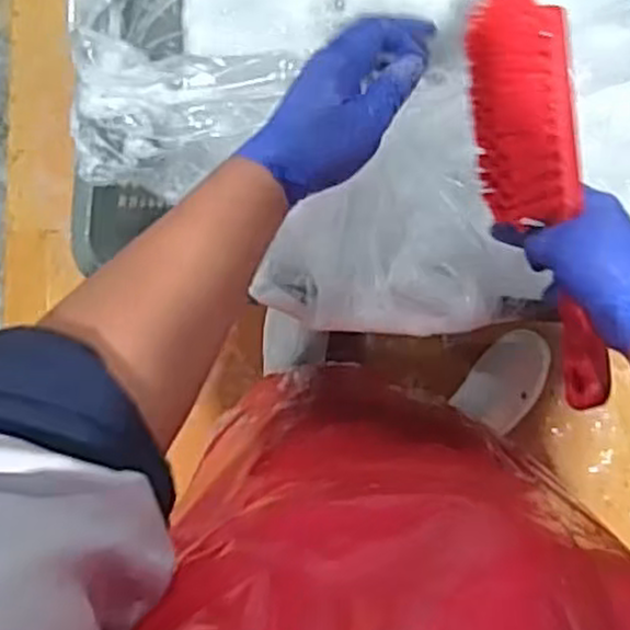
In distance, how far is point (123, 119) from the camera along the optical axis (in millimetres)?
628

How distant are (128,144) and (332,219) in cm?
16.7

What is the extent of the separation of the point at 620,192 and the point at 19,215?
1112mm

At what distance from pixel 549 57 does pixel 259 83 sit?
0.797ft

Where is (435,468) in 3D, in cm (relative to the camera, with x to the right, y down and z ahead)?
(7.3, 8.9, 49.7)

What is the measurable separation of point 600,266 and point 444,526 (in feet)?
0.63

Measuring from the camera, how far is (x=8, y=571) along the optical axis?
0.28 meters

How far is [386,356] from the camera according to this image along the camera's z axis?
1.39 meters

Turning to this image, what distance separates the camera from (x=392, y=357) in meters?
1.39

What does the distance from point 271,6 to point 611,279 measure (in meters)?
0.45

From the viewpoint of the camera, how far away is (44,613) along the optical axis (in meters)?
0.29

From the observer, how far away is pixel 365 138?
478 mm

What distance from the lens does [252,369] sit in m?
1.40

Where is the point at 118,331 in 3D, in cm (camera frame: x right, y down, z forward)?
(-9.2, 0.6, 40.2)

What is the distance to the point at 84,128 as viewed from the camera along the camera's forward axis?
634 mm

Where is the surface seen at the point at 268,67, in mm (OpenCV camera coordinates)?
(-37, -200, 639)

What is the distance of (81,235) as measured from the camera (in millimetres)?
649

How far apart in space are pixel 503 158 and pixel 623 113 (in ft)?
0.64
